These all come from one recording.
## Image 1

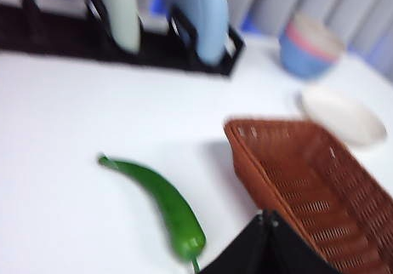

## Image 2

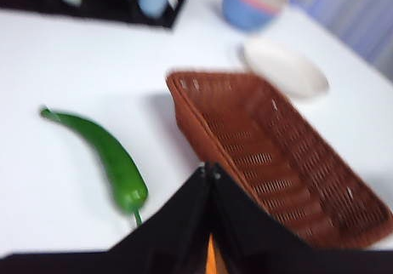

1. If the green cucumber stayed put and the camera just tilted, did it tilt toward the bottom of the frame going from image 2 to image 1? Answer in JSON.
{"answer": "no"}
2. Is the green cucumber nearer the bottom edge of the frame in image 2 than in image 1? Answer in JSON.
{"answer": "no"}
